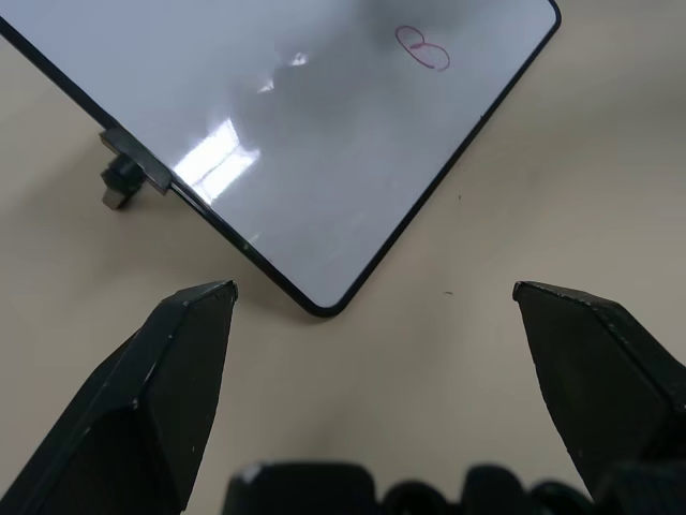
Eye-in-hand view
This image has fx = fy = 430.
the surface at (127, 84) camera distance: 156 mm
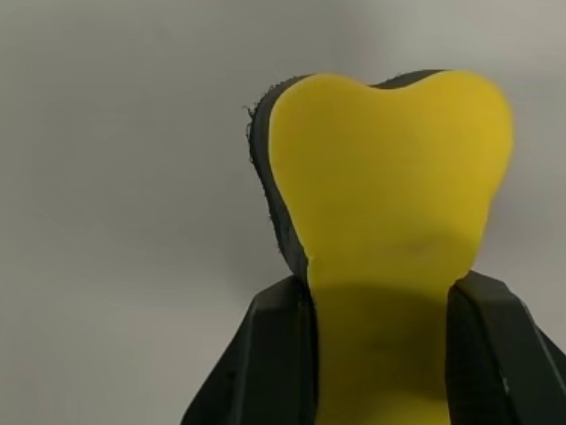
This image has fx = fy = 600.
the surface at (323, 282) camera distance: 86 mm
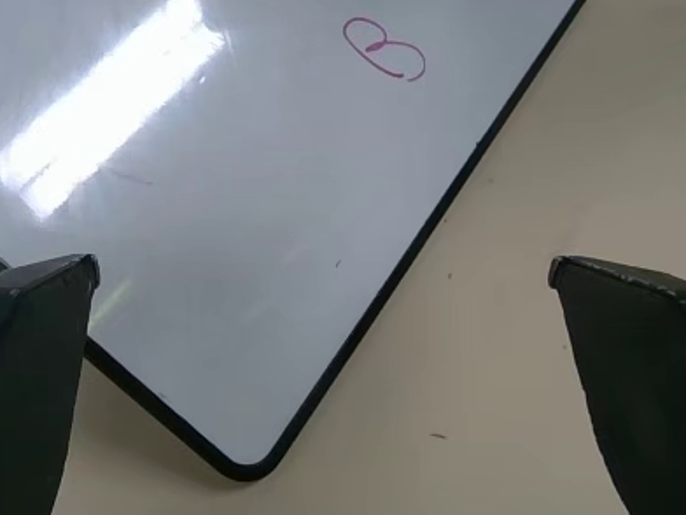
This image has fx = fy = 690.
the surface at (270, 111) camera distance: 215 mm
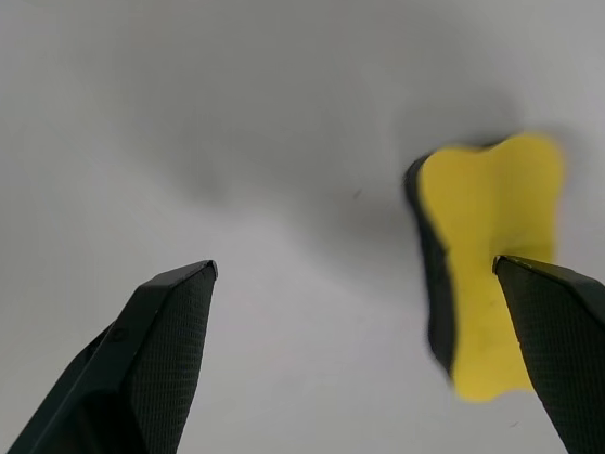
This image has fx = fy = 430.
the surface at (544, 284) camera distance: 83 mm
